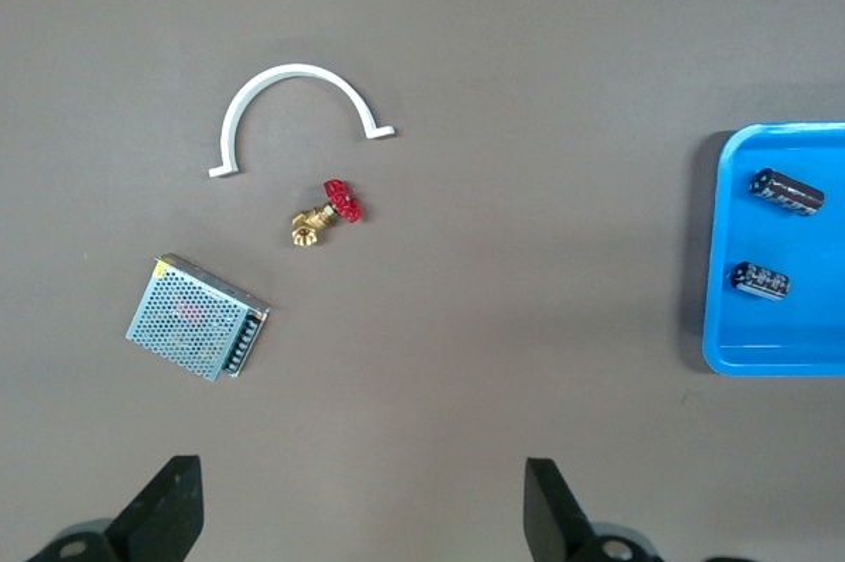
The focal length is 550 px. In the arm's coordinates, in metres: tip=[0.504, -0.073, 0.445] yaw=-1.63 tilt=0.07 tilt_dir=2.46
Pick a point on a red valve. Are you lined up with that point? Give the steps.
Red valve: at (346, 205)
Where the gripper would land: (405, 277)
Error right in the image ≈ -0.057 m
Error up in the image ≈ 0.081 m
Image right, in the arm's axes = (cos(yaw), sin(yaw)) = (cos(-1.63), sin(-1.63)) = (-0.059, -0.998)
Image up, in the arm's axes = (-sin(yaw), cos(yaw)) = (0.998, -0.059)
Move = error right × image right + error up × image up = -0.057 × (-0.059, -0.998) + 0.081 × (0.998, -0.059) = (0.084, 0.052) m
New position = tip + move = (0.504, -0.073) + (0.084, 0.052) = (0.588, -0.021) m
Length of the move = √(0.084² + 0.052²) = 0.099 m
Lined up (within 0.02 m)? 0.099 ≥ 0.02, so no
